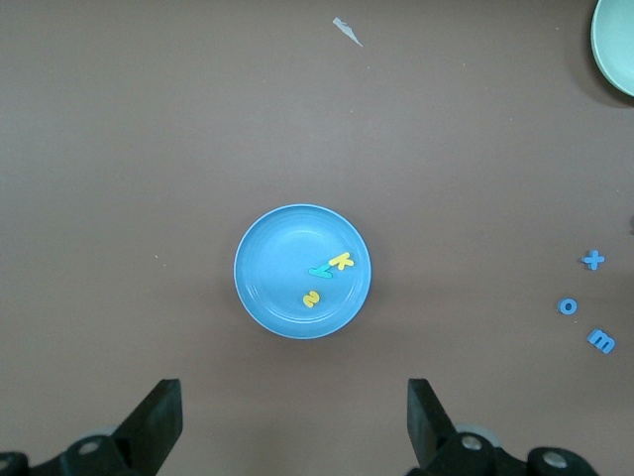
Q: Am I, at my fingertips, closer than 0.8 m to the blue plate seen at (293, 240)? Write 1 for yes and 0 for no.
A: 1
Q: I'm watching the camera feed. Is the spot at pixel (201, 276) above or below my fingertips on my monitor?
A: above
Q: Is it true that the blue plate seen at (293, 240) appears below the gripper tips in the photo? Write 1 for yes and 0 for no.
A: 0
